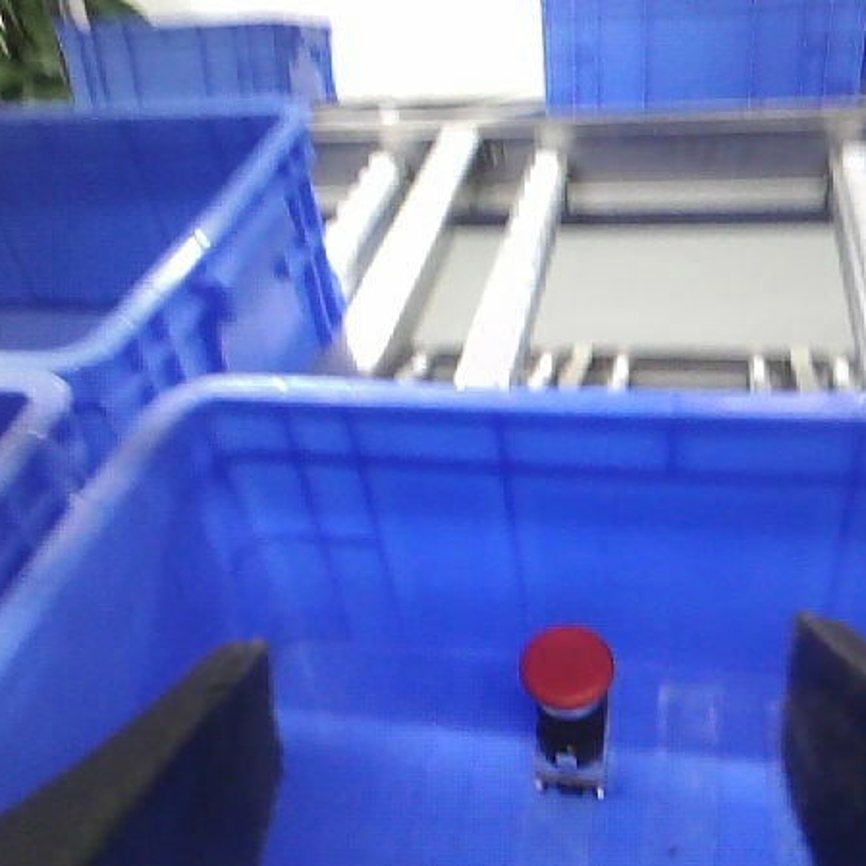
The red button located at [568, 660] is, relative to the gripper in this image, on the right.
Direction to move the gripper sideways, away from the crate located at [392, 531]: right.
